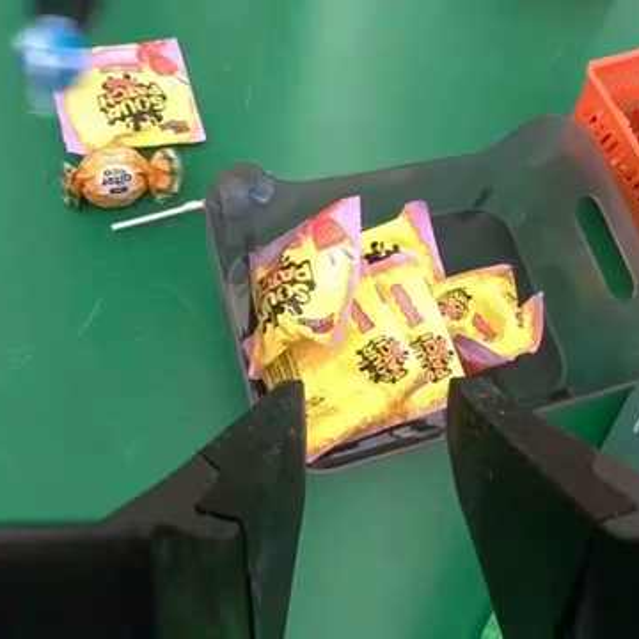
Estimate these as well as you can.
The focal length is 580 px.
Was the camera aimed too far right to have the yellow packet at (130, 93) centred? Yes.
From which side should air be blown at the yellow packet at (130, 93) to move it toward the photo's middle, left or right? Left.
